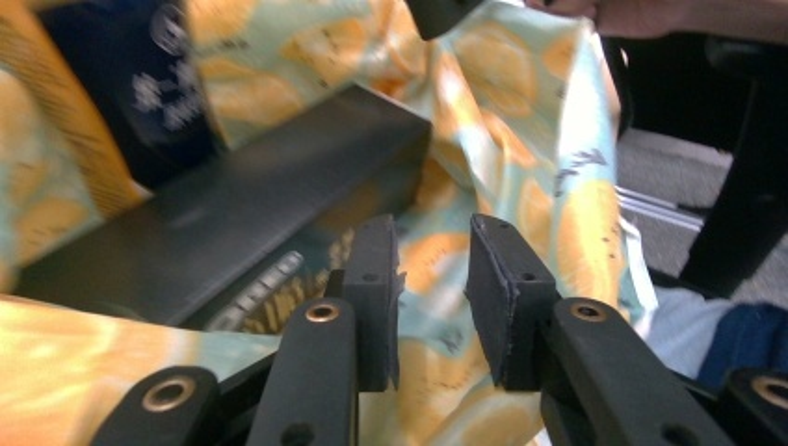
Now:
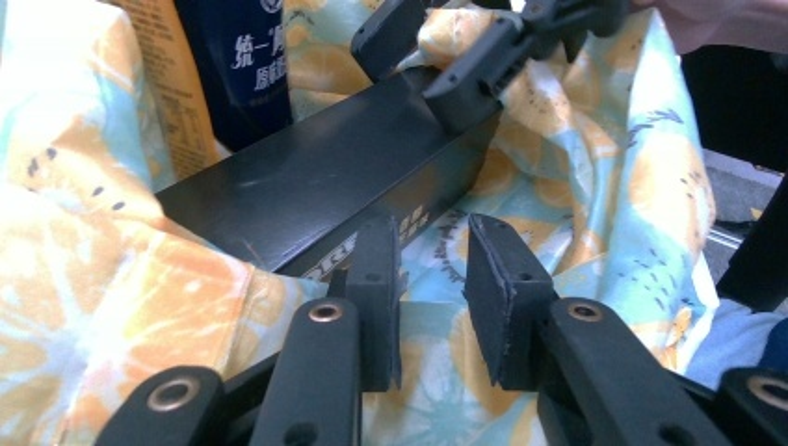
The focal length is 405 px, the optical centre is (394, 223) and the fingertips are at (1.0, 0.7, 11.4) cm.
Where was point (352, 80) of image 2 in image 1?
[283, 109]
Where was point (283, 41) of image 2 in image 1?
[195, 76]
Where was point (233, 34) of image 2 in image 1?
[127, 73]
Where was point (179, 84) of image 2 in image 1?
[84, 129]
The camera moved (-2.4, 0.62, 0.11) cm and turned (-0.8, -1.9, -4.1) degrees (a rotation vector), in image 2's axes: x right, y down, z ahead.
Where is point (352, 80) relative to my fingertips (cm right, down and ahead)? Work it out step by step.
Match in image 1: (283, 109)
Lens distortion: small
With the camera's turn undone = (283, 109) rotated by (0.8, 1.9, 4.1) degrees = (305, 97)
Parallax in x = 305 - 352 = -47 px
Pixels from centre = 305 - 394 = -89 px
Depth = (focal length · move right - pixels from centre · move ahead) / parallax = (405 · (-2.4) - (-89) · 0.11) / (-47) = (-972 - (-9.79)) / (-47) = -962.21 / (-47) = 20.5 cm
Right of the camera = (x - centre x) · depth / focal length = (352 - 394) · 20.5 / 405 = -2.1 cm
Down from the camera = (y - centre y) · depth / focal length = (80 - 223) · 20.5 / 405 = -7.2 cm
Offset = (right, down, depth) - fingertips = (-2.1, -7.2, 20.5) - (1.0, 0.7, 11.4) = (-3.1, -7.9, 9.1) cm
Is that point where the fingertips would close? no
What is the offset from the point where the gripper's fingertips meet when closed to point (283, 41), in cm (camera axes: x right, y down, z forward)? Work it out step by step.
Match in image 1: (195, 76)
Lens distortion: small
With the camera's turn undone = (195, 76) rotated by (0.8, 1.9, 4.1) degrees = (221, 59)
Parallax in x = 221 - 283 = -62 px
Pixels from centre = 221 - 394 = -173 px
Depth = (focal length · move right - pixels from centre · move ahead) / parallax = (405 · (-2.4) - (-173) · 0.11) / (-62) = (-972 - (-19.03)) / (-62) = -952.97 / (-62) = 15.4 cm
Right of the camera = (x - centre x) · depth / focal length = (283 - 394) · 15.4 / 405 = -4.2 cm
Down from the camera = (y - centre y) · depth / focal length = (41 - 223) · 15.4 / 405 = -6.9 cm
Offset = (right, down, depth) - fingertips = (-4.2, -6.9, 15.4) - (1.0, 0.7, 11.4) = (-5.2, -7.6, 4.0) cm
Is that point where the fingertips would close? no
